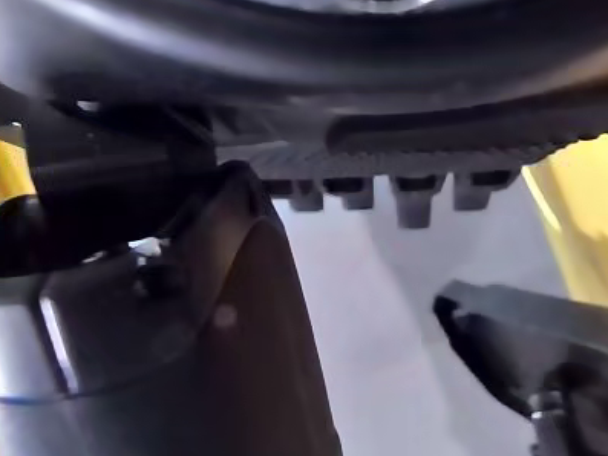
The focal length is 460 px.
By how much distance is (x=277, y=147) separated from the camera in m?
0.075

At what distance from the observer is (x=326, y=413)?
0.084 meters

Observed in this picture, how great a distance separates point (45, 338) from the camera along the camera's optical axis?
53mm

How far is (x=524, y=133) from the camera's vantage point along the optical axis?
0.060 m

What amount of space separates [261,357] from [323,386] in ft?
0.085

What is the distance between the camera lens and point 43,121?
0.064 m

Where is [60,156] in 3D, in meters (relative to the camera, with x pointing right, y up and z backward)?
(-0.032, 0.009, -0.063)

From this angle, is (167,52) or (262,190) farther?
(262,190)

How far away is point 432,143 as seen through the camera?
6.4 cm

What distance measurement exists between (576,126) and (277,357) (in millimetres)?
52

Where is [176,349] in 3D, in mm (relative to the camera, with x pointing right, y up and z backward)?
(-15, -15, -56)

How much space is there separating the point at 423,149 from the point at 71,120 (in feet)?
0.157

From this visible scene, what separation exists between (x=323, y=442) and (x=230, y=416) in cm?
2.5

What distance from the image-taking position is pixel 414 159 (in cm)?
7.1

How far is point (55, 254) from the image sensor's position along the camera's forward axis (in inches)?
2.51

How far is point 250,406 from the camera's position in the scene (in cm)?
6.3

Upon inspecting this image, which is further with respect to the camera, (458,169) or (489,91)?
(458,169)

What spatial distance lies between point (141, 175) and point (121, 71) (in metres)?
0.015

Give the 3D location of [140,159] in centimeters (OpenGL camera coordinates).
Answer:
(-2.2, 0.9, -6.3)

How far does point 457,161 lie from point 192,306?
0.045 metres
